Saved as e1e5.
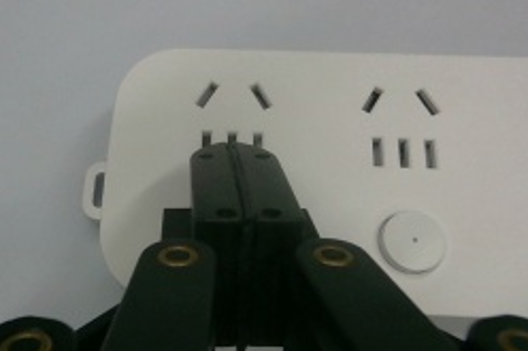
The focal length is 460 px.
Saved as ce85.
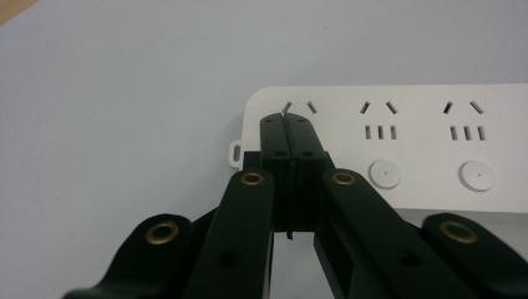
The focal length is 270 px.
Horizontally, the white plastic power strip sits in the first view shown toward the right.
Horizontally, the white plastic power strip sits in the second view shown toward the right.
